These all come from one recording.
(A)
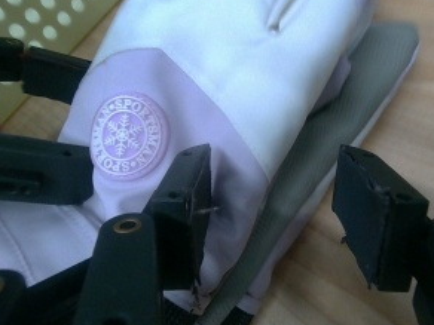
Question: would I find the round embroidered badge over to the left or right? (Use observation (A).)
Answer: Left.

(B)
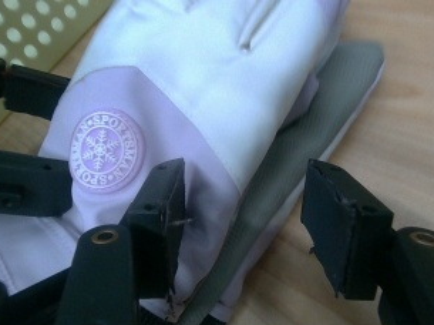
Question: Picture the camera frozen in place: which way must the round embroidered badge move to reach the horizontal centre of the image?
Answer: Right.

